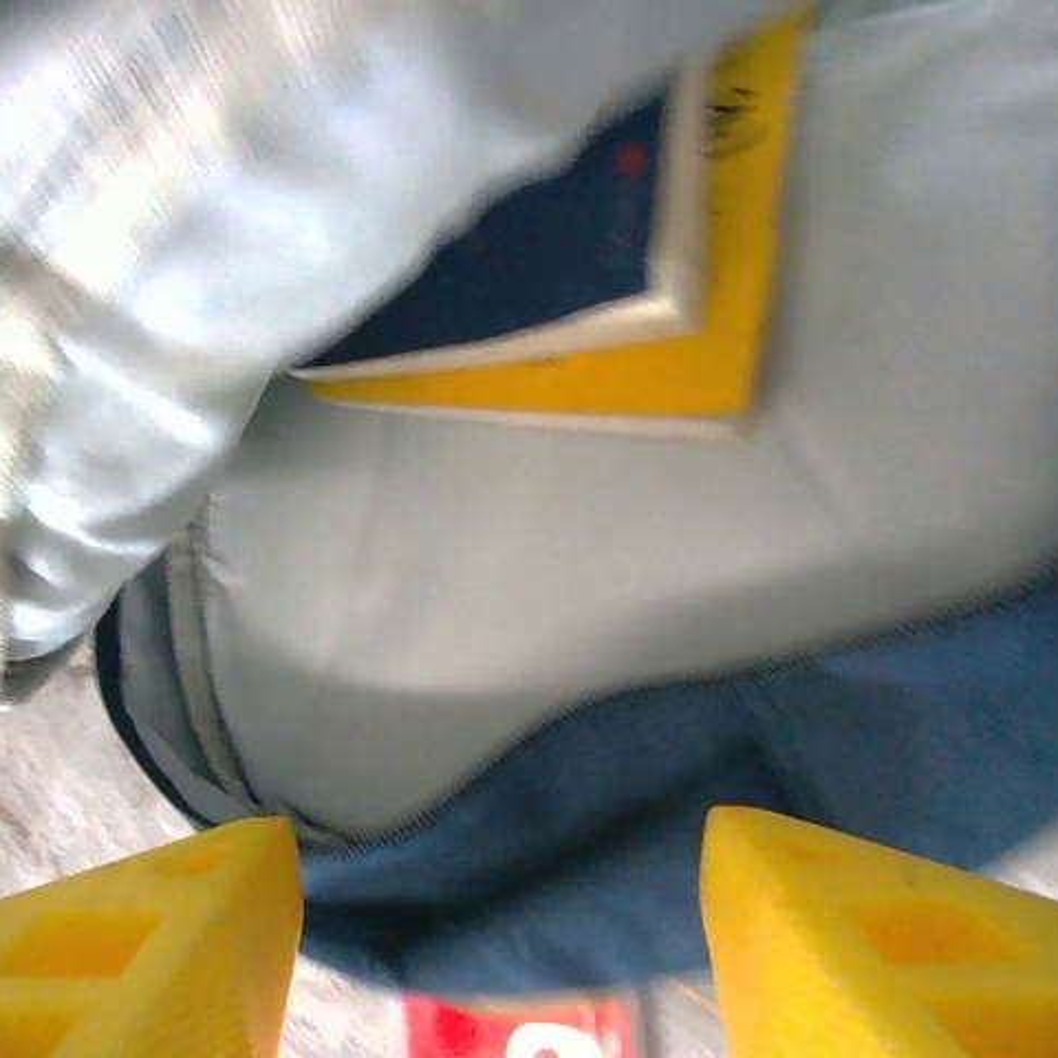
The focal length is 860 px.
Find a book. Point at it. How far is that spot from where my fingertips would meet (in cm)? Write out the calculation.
Where the fingertips would meet: pixel (502, 856), depth ≈ 9.3 cm
Book: pixel (585, 258), depth ≈ 19.5 cm
Forward = object depth − fingertip depth = 19.5 − 9.3 = 10.2 cm
Right of the fingertips ≈ 2.0 cm
Down from the fingertips ≈ -9.7 cm
Total distance = √(forward² + right² + down²) = √(10.2² + 2.0² + (-9.7)²) = 14.2 cm
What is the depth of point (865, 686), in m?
0.164
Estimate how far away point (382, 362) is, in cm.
23.3
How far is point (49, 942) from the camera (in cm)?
7.1
